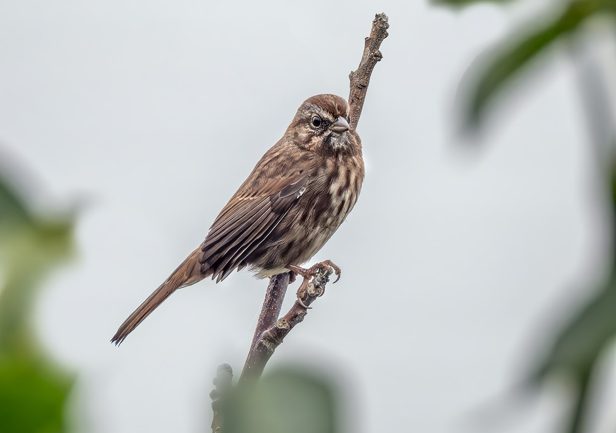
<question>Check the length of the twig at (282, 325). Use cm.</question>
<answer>About 5.7 cm.</answer>
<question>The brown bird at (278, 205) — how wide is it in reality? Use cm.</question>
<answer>About 6.6 cm.</answer>
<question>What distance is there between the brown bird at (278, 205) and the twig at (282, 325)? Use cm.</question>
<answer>About 9.9 cm.</answer>
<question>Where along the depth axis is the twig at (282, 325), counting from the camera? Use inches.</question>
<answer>About 13.7 in.</answer>
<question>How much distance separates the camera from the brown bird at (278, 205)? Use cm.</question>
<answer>About 43.4 cm.</answer>
